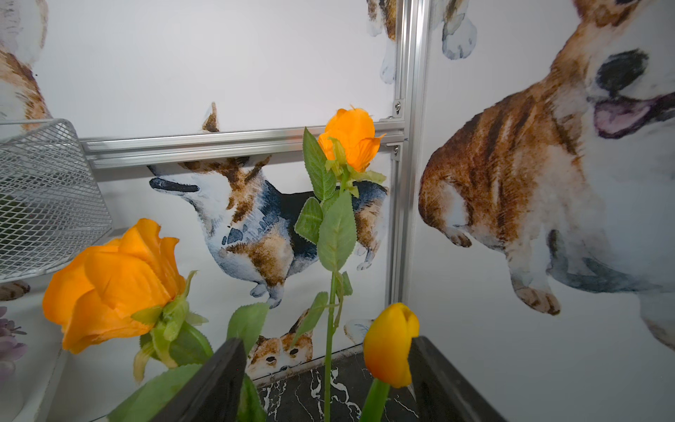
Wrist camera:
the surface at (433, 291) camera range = 41 cm.
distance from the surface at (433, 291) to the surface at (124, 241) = 42 cm.
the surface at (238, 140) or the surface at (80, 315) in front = The surface at (80, 315).
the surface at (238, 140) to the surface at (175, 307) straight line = 22 cm.
